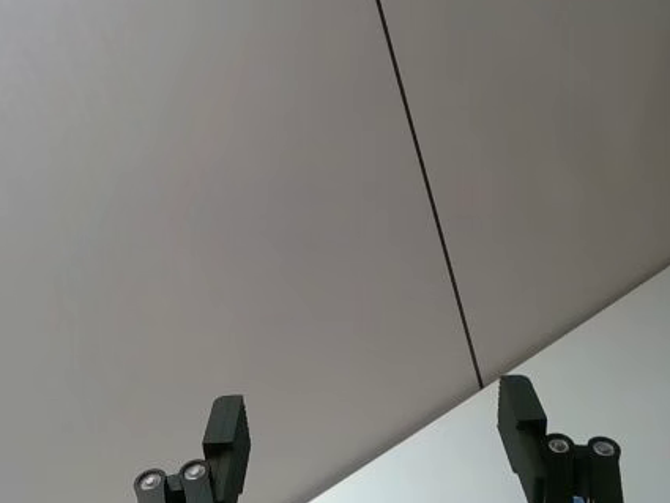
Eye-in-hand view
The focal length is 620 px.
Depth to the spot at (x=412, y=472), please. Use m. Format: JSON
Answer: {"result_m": 0.553}
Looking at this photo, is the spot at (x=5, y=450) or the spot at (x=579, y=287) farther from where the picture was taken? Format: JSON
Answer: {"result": "spot at (x=579, y=287)"}
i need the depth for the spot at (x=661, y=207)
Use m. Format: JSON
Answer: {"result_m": 0.694}
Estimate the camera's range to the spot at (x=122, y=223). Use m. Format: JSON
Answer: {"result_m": 0.447}
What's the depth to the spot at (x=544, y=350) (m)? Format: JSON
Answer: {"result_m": 0.644}
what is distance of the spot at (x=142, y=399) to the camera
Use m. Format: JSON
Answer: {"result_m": 0.482}
